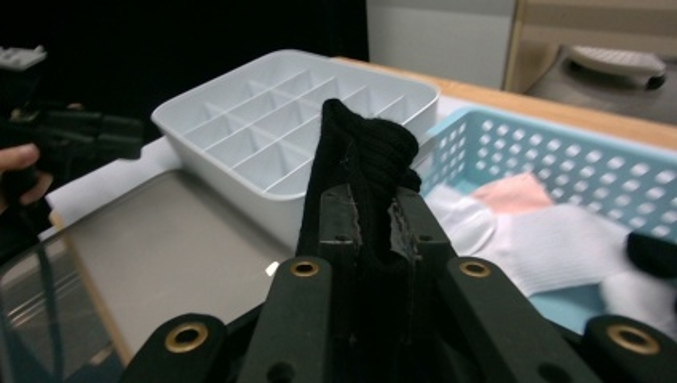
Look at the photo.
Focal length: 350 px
Is the surface at (339,31) in excess of 200 centimeters from the lens?
Options: No | Yes
No
Give me the depth of the surface at (66,86).
Options: 101 centimeters | 53 centimeters | 376 centimeters | 195 centimeters
101 centimeters
In this picture, how far from the camera is the surface at (233,32)?
Options: 311 centimeters | 204 centimeters | 133 centimeters
133 centimeters
Of the surface at (543,39) and the surface at (585,102), which has the smaller depth?
Options: the surface at (543,39) | the surface at (585,102)
the surface at (543,39)
Q: distance between the surface at (233,32) and the surface at (182,355)?
Options: 148 centimeters | 87 centimeters | 251 centimeters | 424 centimeters
148 centimeters
The surface at (216,134) closer than 20 centimeters to the lens?
Options: No | Yes
No
What's the range from the camera to the surface at (182,355)?
Options: 23 centimeters | 11 centimeters | 5 centimeters
5 centimeters
Q: distance between the surface at (66,86) and the surface at (216,134)?
Options: 53 centimeters | 87 centimeters | 32 centimeters | 19 centimeters
87 centimeters
